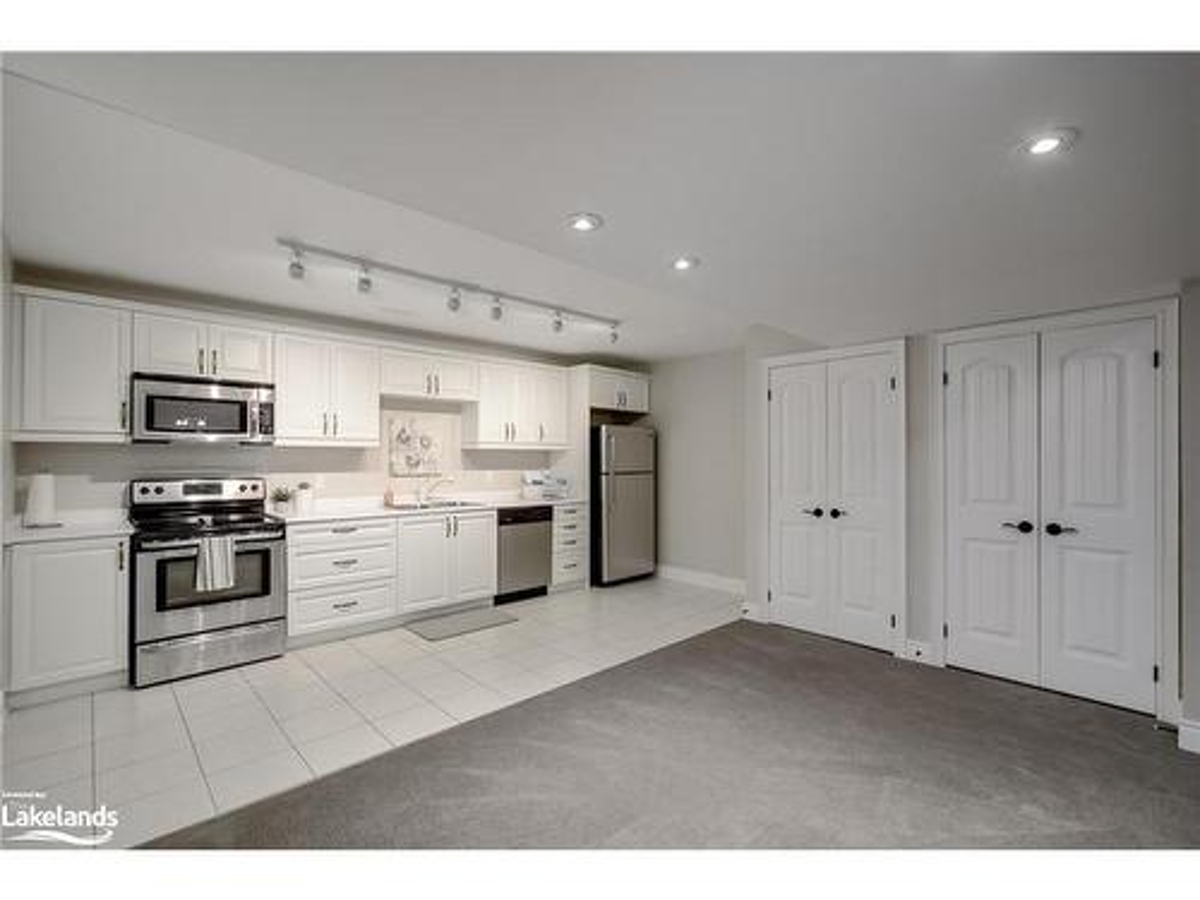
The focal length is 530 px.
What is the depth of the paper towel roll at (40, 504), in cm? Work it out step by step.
Opposite edges: (40, 473), (40, 527)
True size ≈ 31.3 cm
Size in pixels = 527 - 473 = 54 px
Depth = focal length × true size / size in pixels = 530 × 31.3 / 54 = 307.2 cm
